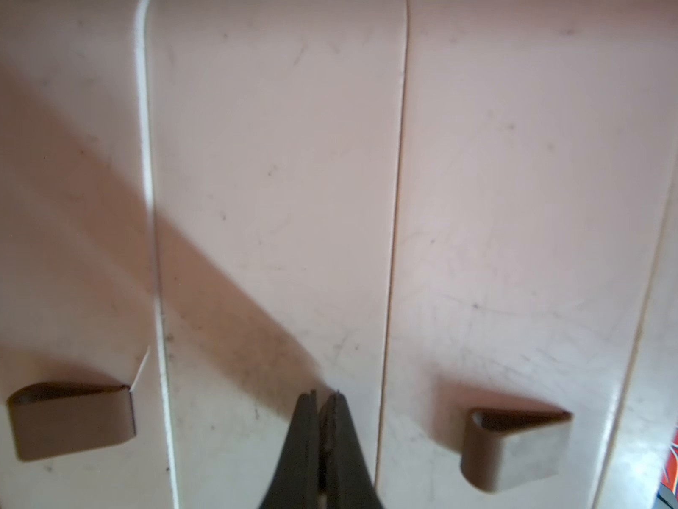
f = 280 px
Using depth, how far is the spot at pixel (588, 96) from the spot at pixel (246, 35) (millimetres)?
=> approximately 92 mm
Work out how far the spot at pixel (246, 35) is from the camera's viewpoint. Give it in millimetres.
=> approximately 72 mm
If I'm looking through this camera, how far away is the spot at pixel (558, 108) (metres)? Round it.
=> approximately 0.08 m
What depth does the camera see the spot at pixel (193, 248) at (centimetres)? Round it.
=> approximately 9 cm
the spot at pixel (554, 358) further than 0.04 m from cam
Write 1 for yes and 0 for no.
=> 1
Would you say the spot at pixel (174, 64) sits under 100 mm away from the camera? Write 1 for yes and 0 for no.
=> 1
